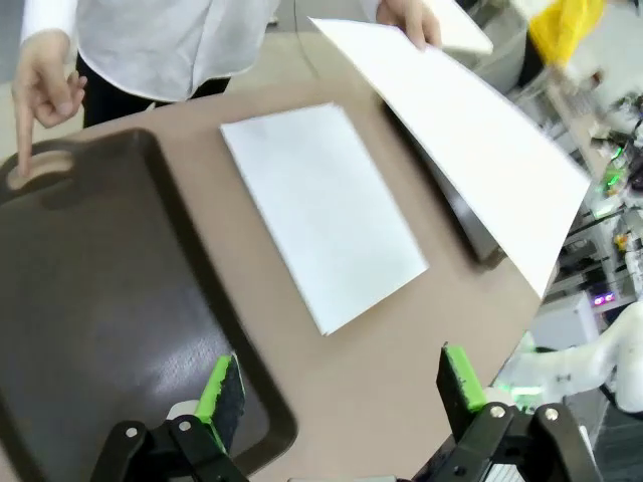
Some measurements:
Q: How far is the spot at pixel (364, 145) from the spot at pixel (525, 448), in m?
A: 0.542
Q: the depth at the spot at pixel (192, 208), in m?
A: 0.396
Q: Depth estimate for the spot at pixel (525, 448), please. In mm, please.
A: 85
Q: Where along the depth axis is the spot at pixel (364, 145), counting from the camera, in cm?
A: 57.1
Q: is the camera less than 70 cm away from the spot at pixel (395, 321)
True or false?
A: true
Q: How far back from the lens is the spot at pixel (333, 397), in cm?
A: 41.2
